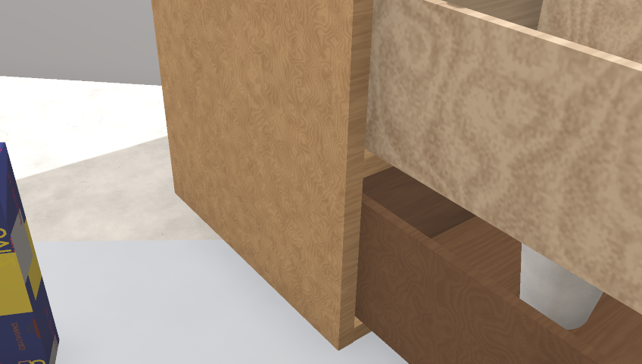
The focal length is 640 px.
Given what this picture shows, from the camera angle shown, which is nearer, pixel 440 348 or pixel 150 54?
pixel 440 348

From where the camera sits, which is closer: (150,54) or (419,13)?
(419,13)

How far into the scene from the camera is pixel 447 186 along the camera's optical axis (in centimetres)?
37.6

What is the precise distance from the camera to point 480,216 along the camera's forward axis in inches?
14.27

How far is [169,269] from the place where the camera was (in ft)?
1.900

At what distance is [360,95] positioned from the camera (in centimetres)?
39.1

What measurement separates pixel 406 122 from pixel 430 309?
129 millimetres

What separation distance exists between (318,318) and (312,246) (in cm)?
6.6

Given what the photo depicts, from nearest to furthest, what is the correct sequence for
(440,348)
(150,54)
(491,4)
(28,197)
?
(440,348), (491,4), (28,197), (150,54)

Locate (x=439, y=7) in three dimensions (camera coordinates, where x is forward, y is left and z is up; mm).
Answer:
(339, -63, 93)

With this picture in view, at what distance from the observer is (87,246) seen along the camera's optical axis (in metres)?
0.606

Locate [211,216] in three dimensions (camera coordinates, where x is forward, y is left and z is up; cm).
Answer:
(62.5, 10.7, -3.4)

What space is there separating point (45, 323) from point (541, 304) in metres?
0.372

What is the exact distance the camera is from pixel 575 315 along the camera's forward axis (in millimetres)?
486

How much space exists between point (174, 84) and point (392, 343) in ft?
1.016

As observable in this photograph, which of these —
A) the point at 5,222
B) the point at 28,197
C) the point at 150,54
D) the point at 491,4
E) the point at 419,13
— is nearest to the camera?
the point at 419,13

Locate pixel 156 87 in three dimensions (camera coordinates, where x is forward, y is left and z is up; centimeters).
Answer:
(93.3, 24.1, 13.8)

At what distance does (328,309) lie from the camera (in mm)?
491

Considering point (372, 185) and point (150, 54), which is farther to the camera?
point (150, 54)

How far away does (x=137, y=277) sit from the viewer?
57.0 cm

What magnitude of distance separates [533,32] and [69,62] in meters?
0.843

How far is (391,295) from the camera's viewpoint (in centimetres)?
46.0

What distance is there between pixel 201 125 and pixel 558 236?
350 mm
